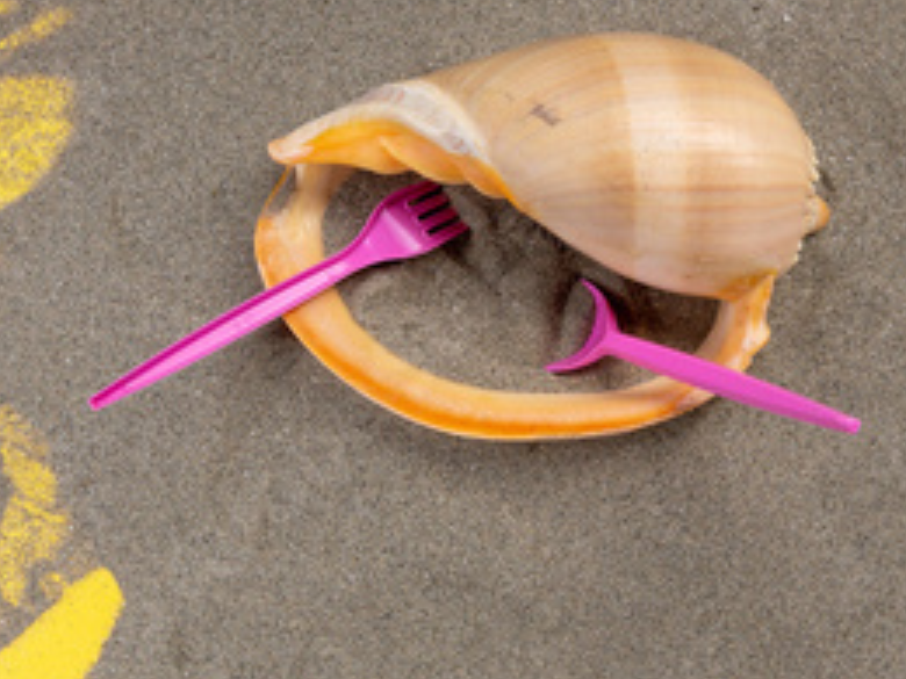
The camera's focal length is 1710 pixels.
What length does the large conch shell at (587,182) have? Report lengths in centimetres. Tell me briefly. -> 19.9 centimetres or so.
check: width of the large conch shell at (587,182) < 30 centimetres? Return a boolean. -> true
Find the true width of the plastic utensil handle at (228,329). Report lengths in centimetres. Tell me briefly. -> About 1.1 centimetres.
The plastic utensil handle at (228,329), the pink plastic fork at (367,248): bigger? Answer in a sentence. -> That's the pink plastic fork.
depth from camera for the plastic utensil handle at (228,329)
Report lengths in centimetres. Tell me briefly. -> Close to 65.6 centimetres.
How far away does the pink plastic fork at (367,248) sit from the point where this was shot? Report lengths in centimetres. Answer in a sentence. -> The camera is 66.3 centimetres from the pink plastic fork at (367,248).
